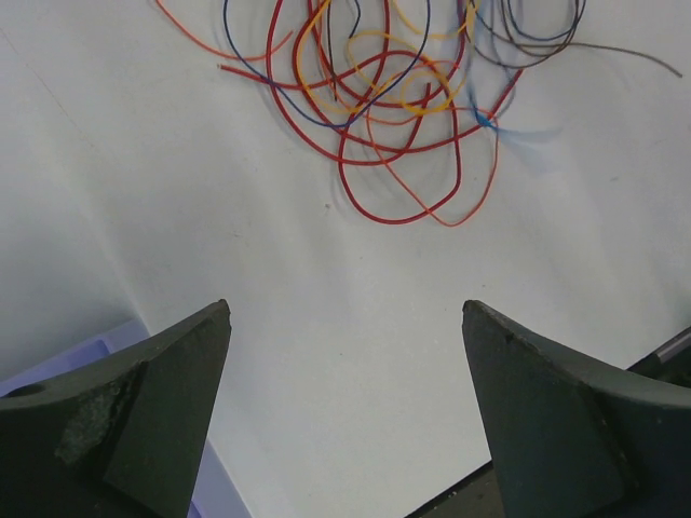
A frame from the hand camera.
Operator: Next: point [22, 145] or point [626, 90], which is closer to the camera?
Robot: Point [22, 145]
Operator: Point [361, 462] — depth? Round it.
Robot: 32 centimetres
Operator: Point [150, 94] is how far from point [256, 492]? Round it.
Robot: 29 centimetres
